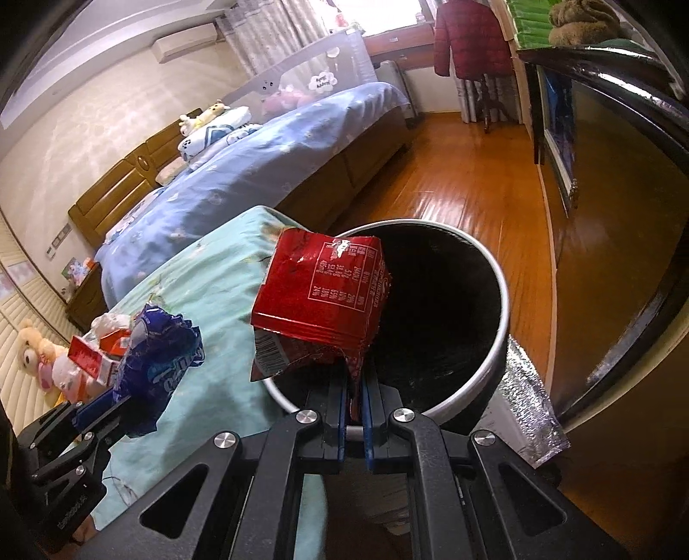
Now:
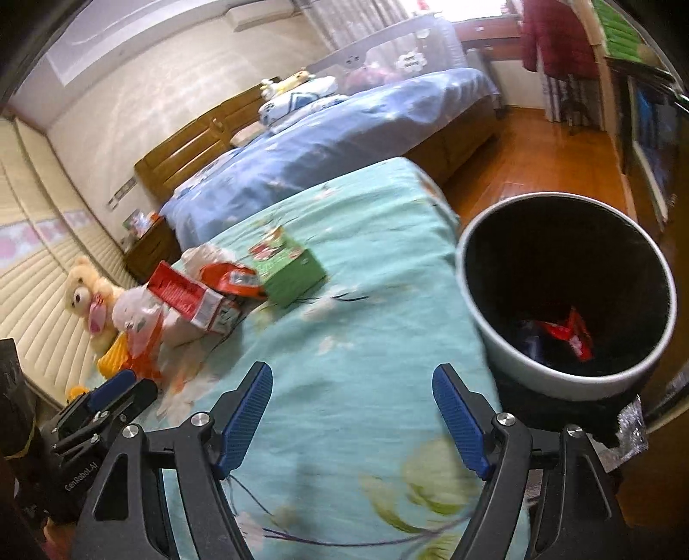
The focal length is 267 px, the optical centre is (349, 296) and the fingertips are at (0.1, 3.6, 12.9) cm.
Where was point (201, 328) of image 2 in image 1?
[103, 385]
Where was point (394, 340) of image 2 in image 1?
[200, 391]
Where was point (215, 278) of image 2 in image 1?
[110, 345]
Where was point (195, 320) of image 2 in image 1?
[99, 380]
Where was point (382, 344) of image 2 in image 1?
[195, 394]
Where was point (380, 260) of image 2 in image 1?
[206, 322]
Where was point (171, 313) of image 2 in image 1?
[87, 374]
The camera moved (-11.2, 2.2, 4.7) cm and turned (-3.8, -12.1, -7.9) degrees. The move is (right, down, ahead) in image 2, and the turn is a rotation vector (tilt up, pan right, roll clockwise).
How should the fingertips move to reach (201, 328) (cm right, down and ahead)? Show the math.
Match in image 1: (103, 385)
Lens distortion: too large to triangulate
Depth ≈ 19.1 cm
Right of the camera ≈ -12.0 cm
Down from the camera ≈ 2.6 cm
Offset = (right, down, depth) − fingertips = (-12.0, 2.6, 19.1) − (0.1, 3.6, 12.9) = (-12.1, -1.0, 6.2) cm
If I closed now, would that point be between the fingertips? no
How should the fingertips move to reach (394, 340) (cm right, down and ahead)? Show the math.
Match in image 1: (200, 391)
Lens distortion: too large to triangulate
Depth ≈ 15.5 cm
Right of the camera = (x − centre x) × depth ÷ focal length = (394 − 349) × 15.5 ÷ 267 = 2.6 cm
Down from the camera = (y − centre y) × depth ÷ focal length = (340 − 296) × 15.5 ÷ 267 = 2.6 cm
Offset = (right, down, depth) − fingertips = (2.6, 2.6, 15.5) − (0.1, 3.6, 12.9) = (2.5, -1.0, 2.6) cm
If I closed now, would that point be between the fingertips? no
